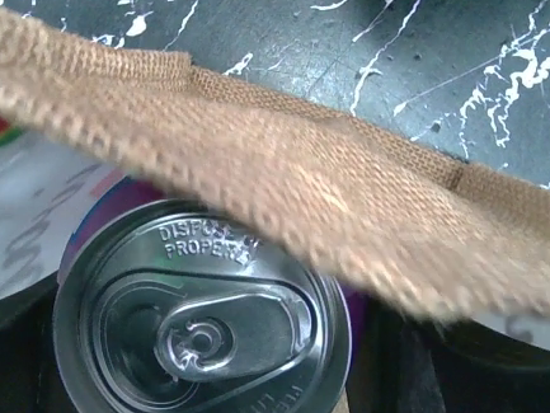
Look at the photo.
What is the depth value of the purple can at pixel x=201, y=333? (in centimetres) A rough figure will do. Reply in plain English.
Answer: The camera sees the purple can at pixel x=201, y=333 at a depth of 9 centimetres.
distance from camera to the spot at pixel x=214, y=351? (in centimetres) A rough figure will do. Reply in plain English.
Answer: From where the picture was taken, the spot at pixel x=214, y=351 is about 9 centimetres away.
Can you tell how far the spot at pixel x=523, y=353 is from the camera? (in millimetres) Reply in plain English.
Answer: The distance from the camera to the spot at pixel x=523, y=353 is 74 millimetres.
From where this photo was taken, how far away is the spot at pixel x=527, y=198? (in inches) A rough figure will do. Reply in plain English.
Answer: Relative to the camera, the spot at pixel x=527, y=198 sits at a depth of 8 inches.
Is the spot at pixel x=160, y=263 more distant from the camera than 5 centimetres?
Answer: Yep
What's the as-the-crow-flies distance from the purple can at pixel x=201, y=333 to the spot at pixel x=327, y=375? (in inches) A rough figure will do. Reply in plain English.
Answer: The actual distance between the purple can at pixel x=201, y=333 and the spot at pixel x=327, y=375 is close to 1 inch.
